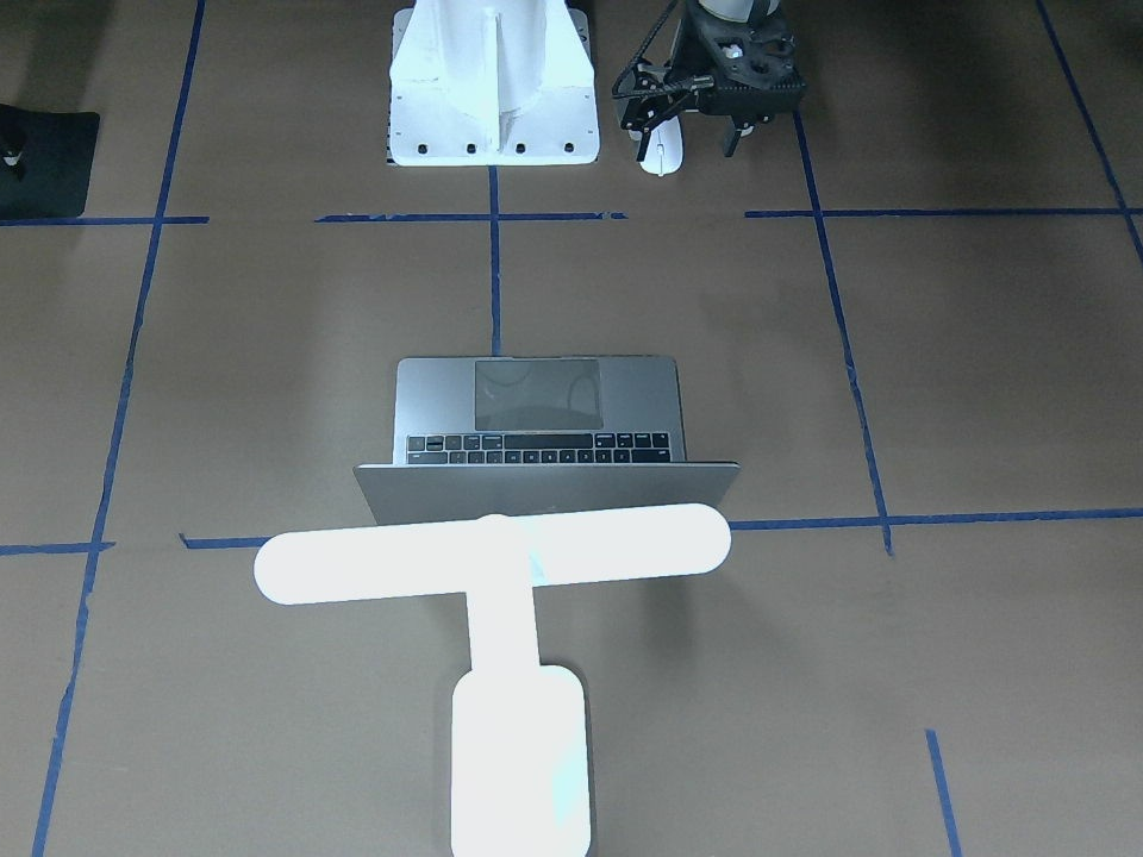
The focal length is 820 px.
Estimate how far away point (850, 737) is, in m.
0.769
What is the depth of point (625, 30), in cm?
113.2
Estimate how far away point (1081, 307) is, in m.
0.981
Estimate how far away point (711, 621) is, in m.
0.808
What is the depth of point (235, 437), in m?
0.866
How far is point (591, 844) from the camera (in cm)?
71.5
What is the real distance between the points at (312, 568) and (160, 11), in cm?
100.3
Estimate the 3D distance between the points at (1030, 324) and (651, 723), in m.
0.649
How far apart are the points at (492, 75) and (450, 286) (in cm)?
25.1
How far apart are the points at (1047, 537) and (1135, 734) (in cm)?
19.8
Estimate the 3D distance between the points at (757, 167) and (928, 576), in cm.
54.9
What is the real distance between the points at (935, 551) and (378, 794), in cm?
59.8
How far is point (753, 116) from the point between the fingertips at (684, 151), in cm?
7.2
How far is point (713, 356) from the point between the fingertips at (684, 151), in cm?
23.4
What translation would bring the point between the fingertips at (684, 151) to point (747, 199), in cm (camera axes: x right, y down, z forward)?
11.4, -1.7, 22.2
